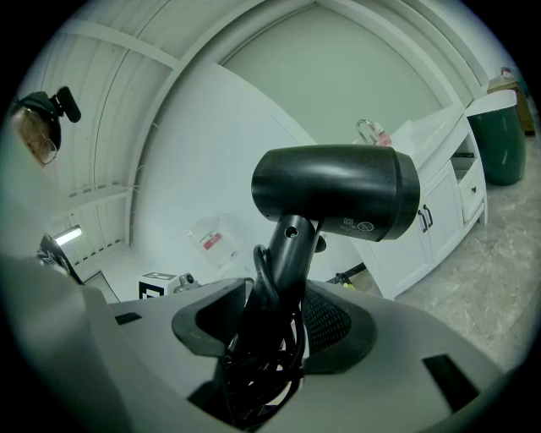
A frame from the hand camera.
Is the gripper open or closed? Closed around a handle
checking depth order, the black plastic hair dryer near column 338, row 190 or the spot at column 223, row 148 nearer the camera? the black plastic hair dryer near column 338, row 190
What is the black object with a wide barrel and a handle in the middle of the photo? It is a black hair dryer.
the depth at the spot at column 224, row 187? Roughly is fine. 1.07 meters
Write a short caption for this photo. Gripper camera view inside a white room
